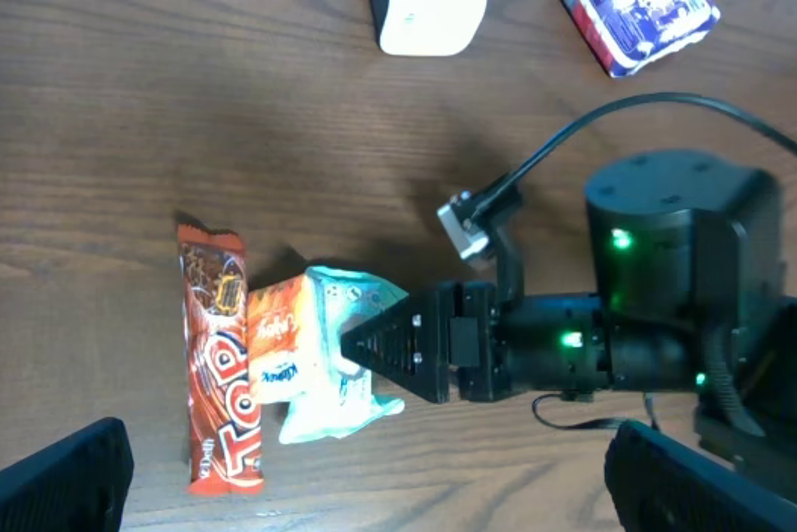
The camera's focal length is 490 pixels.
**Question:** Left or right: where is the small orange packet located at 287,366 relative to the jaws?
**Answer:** left

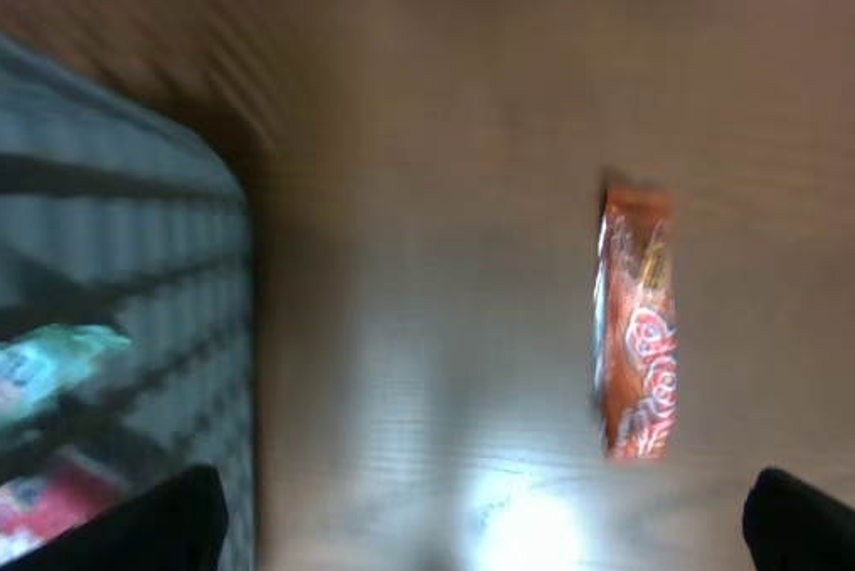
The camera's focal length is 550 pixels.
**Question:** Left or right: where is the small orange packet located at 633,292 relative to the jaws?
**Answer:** right

